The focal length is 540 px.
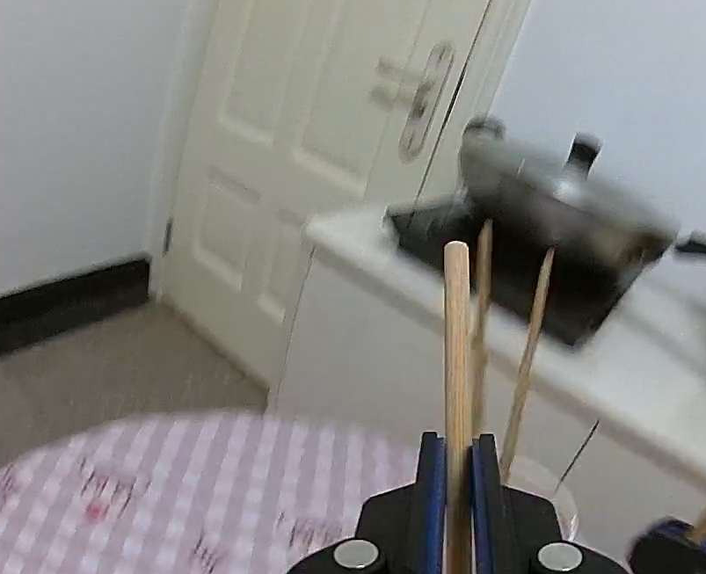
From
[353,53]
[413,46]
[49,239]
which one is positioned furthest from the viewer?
[49,239]

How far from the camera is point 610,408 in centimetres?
46.6

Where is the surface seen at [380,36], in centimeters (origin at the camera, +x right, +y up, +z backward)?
(4.0, 53.6, -108.2)

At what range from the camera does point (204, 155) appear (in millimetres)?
1513

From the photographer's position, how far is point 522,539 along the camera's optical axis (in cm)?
7.9

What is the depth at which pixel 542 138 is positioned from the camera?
0.918 m

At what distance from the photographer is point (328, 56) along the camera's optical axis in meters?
1.176

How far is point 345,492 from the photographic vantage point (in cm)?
39.2

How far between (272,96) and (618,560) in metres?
1.233

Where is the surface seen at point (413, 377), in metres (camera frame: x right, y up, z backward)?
(0.066, -0.099, -0.592)

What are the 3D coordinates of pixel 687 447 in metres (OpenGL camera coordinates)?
(0.313, -0.154, -0.429)

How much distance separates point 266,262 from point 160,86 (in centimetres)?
64.7

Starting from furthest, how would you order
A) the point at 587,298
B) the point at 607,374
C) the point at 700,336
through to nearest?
the point at 700,336 > the point at 587,298 > the point at 607,374

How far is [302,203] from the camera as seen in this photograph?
131.5cm

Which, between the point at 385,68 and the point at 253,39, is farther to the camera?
the point at 253,39

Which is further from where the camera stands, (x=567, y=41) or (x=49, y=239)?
(x=49, y=239)

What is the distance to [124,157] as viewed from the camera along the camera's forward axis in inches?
60.25

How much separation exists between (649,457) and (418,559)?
1.546ft

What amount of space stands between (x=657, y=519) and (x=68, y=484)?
52.9 centimetres

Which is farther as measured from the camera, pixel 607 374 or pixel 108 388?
pixel 108 388

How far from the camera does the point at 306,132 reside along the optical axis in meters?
1.260

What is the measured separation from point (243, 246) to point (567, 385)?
3.735 feet

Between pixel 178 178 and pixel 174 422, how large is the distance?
134.4 centimetres
